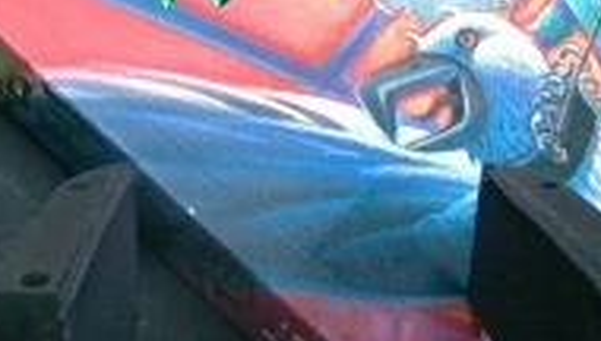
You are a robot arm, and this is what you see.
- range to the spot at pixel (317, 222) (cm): 9.5
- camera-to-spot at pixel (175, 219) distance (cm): 9.2
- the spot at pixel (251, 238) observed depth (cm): 9.1
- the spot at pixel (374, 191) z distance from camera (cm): 10.1
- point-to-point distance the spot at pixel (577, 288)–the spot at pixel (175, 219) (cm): 5.0
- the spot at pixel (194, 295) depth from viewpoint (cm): 9.7
